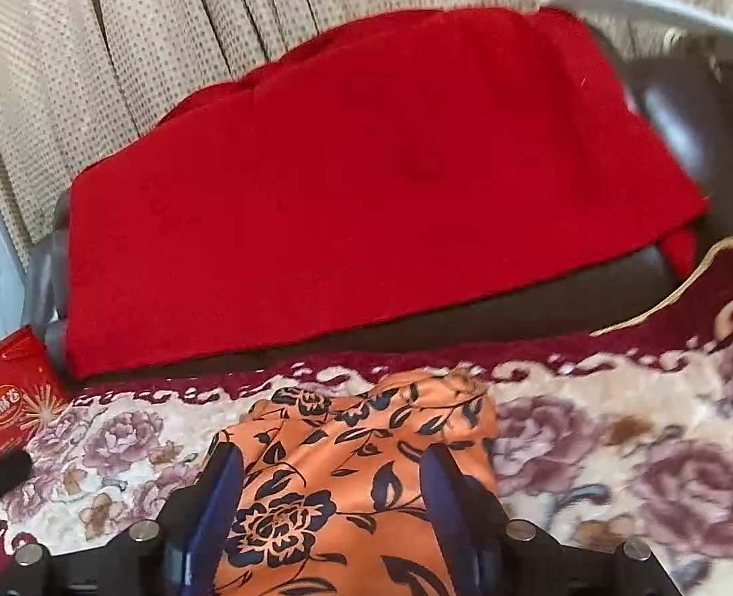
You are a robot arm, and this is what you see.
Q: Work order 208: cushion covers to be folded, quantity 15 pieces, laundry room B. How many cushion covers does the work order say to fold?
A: The work order says to fold 15 pieces.
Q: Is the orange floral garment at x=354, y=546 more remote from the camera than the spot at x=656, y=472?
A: no
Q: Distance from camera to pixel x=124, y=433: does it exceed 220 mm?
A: yes
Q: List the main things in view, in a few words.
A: Sofa, cover, curtain, patterned cloths, packet, gripper
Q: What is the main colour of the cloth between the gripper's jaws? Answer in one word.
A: Orange
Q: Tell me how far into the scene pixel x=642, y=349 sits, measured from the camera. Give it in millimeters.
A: 415 mm
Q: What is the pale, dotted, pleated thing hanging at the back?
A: It is a curtain.
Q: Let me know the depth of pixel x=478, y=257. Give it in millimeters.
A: 541 mm
